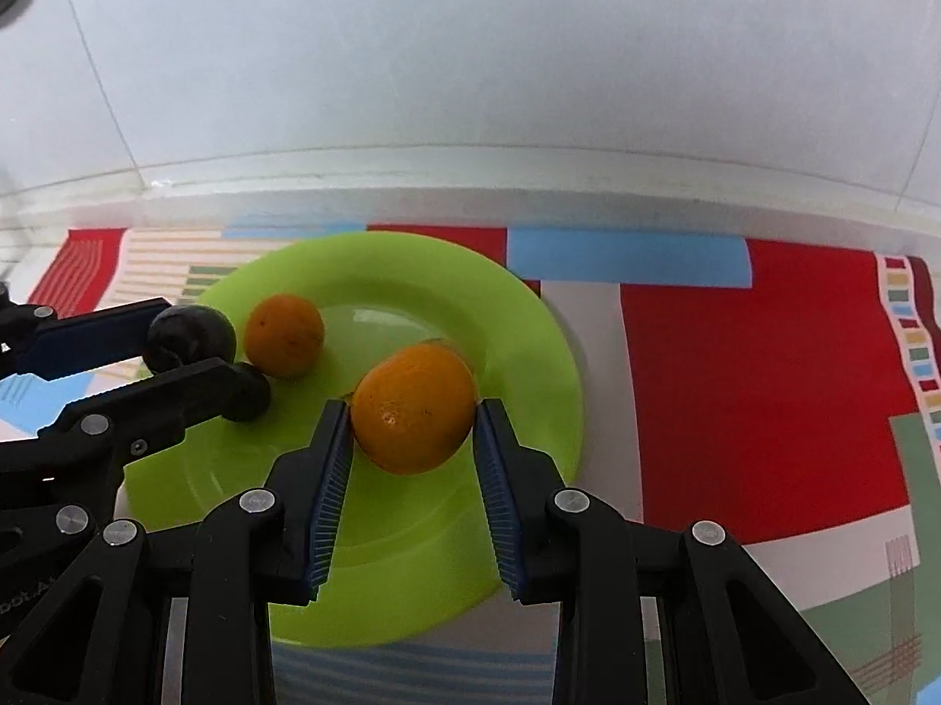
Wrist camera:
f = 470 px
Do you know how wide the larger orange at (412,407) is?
The larger orange at (412,407) has a width of 3.4 cm.
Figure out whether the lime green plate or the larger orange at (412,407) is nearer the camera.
Between the larger orange at (412,407) and the lime green plate, the one more in the foreground is the larger orange.
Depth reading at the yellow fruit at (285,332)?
The distance between the lens and the yellow fruit at (285,332) is 21.0 cm.
